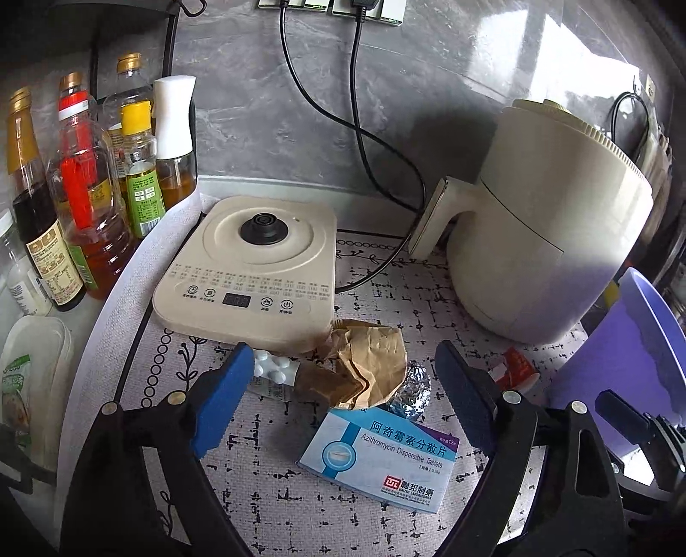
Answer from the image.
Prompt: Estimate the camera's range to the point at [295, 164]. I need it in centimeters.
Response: About 34 centimeters

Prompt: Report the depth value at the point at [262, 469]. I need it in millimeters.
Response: About 141 millimeters

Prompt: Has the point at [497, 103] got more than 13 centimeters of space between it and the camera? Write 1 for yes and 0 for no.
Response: 1

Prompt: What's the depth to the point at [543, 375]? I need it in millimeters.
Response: About 238 millimeters

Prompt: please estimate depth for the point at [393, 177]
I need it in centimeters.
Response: About 36 centimeters

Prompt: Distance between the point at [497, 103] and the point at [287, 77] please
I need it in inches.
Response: About 12 inches

